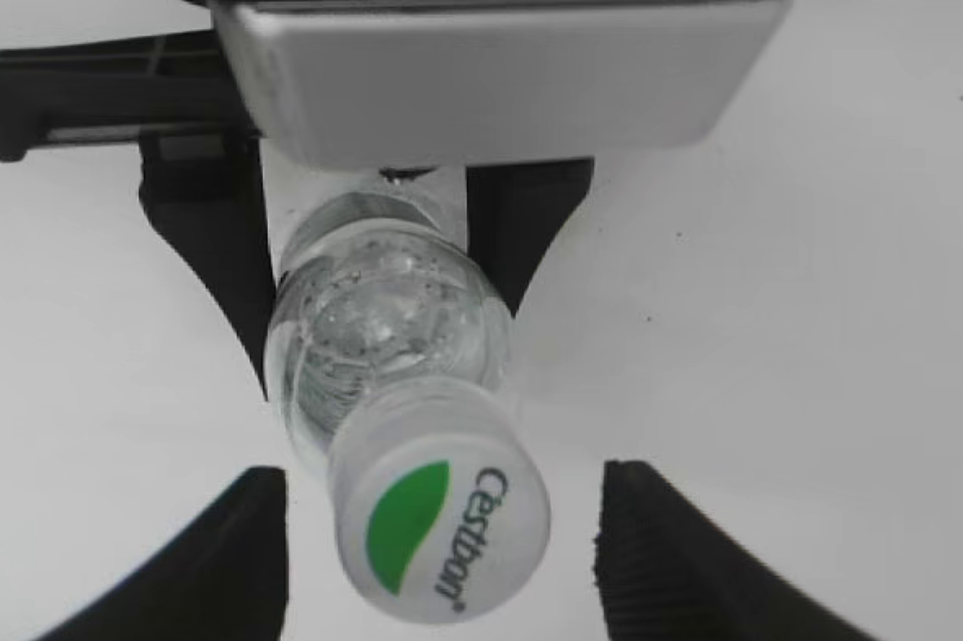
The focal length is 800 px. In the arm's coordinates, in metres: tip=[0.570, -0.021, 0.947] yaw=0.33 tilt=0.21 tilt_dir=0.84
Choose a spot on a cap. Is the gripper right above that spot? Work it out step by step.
Cap: pixel (439, 524)
Where the gripper would land: (450, 526)
Error right in the picture ≈ -0.002 m
Error up in the picture ≈ 0.005 m
Picture right, in the arm's axes = (cos(yaw), sin(yaw)) = (cos(0.33), sin(0.33)) = (0.946, 0.324)
Picture up, in the arm's axes = (-sin(yaw), cos(yaw)) = (-0.324, 0.946)
Move = error right × picture right + error up × picture up = -0.002 × (0.946, 0.324) + 0.005 × (-0.324, 0.946) = (-0.004, 0.004) m
New position = tip + move = (0.570, -0.021) + (-0.004, 0.004) = (0.566, -0.017) m
Length of the move = √((-0.004)² + 0.004²) = 0.006 m
Lined up (within 0.02 m)? 0.006 < 0.02, so yes
